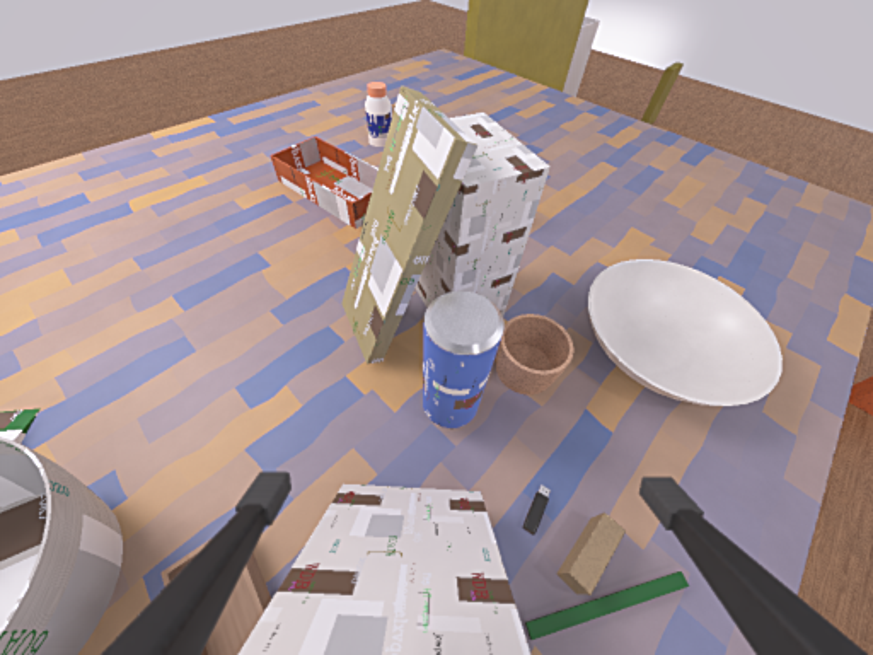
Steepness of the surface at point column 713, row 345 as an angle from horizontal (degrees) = 36
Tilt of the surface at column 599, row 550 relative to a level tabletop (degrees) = 0
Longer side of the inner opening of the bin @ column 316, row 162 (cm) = 17.2
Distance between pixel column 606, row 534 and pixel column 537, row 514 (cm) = 4.9
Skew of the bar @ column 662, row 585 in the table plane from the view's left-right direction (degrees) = 14
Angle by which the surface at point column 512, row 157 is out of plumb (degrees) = 90
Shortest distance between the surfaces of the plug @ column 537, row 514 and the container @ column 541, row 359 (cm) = 8.3
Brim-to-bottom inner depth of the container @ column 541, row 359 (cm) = 4.3
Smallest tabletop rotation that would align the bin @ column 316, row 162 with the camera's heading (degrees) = 54
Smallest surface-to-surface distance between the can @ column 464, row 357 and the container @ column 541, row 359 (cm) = 2.7
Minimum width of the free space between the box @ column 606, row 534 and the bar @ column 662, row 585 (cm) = 0.6
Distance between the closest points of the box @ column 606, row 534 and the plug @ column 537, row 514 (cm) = 2.6
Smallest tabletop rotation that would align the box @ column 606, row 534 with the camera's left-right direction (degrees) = 46
